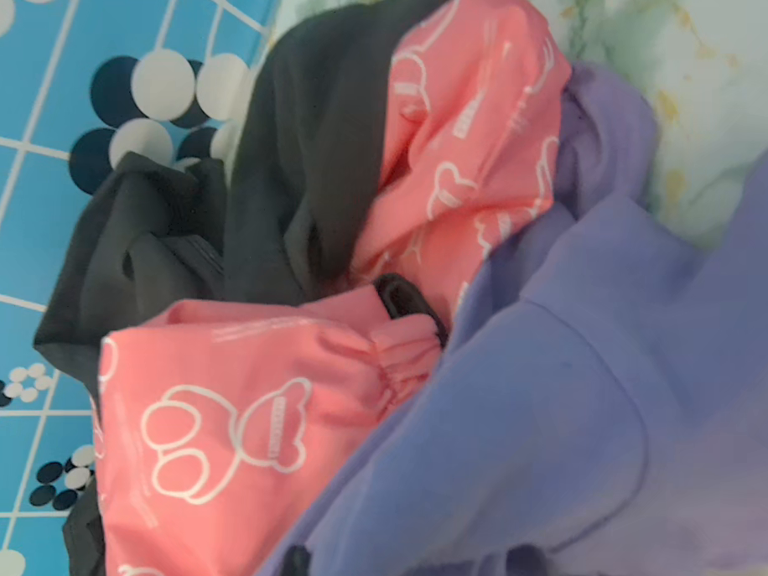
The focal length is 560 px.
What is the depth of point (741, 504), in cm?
17.0
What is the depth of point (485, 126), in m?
0.227
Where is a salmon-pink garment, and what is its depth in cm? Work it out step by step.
Location: (479, 74)
Opposite edges: (384, 136), (553, 169)
Span in pixels = sqrt((553 - 384)^2 + (169 - 136)^2) = 172 px
Actual span ≈ 7.2 cm
Depth = focal length * actual span / span in pixels = 560 * 7.2 / 172 = 23.4 cm
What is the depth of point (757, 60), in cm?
22.6
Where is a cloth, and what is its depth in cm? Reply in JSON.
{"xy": [305, 168], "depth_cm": 27.5}
